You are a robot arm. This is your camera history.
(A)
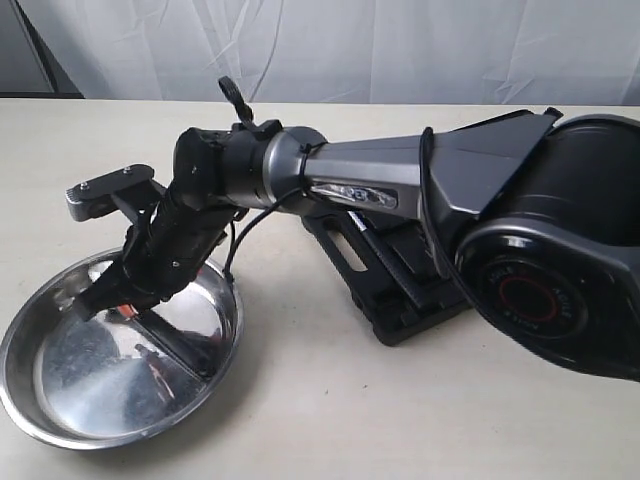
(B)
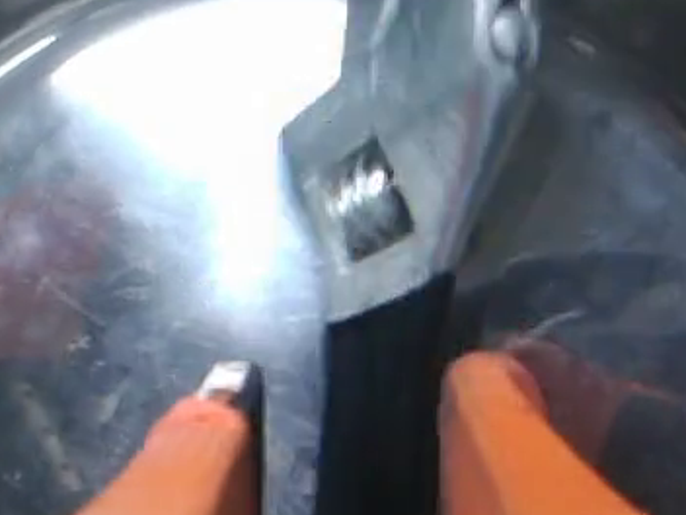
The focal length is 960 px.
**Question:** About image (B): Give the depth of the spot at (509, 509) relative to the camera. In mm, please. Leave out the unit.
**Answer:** 85

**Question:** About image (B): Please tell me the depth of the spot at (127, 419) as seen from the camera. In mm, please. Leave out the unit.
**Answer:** 156

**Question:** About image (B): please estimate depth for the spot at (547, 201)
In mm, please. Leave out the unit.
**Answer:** 137

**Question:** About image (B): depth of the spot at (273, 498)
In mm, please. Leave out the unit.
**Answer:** 146

